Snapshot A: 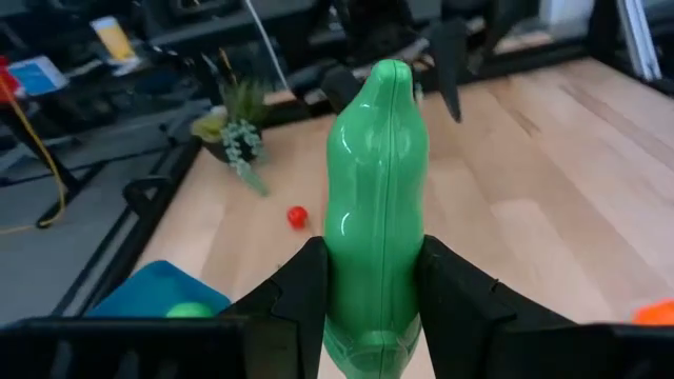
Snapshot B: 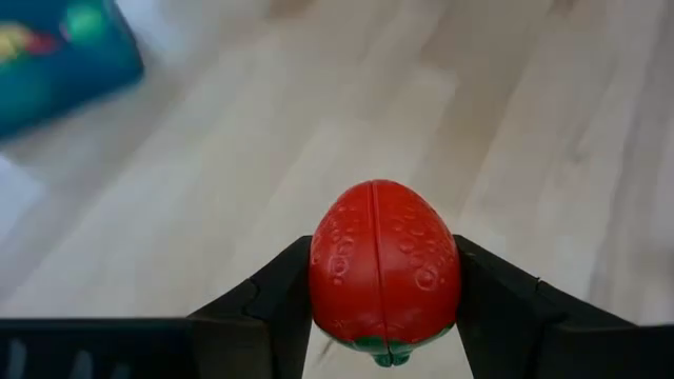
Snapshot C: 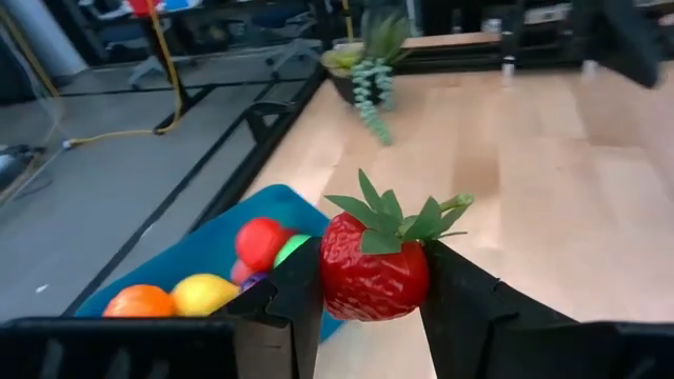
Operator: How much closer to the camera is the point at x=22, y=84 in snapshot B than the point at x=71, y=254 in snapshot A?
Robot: 160.4 centimeters
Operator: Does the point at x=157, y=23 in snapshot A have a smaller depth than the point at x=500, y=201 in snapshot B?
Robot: no
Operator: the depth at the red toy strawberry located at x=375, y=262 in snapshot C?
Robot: ~8.1 centimeters
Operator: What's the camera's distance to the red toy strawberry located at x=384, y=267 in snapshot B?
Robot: ~7.6 centimeters
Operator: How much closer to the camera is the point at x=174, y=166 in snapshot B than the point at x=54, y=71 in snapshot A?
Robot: 141.2 centimeters
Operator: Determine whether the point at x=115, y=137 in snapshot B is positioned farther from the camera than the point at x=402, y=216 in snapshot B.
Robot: yes
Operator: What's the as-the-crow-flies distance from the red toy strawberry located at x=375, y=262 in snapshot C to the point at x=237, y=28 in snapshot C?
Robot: ~377.1 centimeters
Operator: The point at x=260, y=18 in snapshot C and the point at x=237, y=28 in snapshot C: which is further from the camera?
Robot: the point at x=237, y=28 in snapshot C
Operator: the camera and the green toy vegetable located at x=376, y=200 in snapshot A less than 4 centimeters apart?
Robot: no
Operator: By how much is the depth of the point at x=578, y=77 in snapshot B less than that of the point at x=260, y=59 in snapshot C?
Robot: 297.4 centimeters
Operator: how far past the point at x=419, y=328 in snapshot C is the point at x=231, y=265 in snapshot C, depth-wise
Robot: ~5.9 centimeters
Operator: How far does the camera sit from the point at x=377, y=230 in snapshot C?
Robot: ~8.6 centimeters
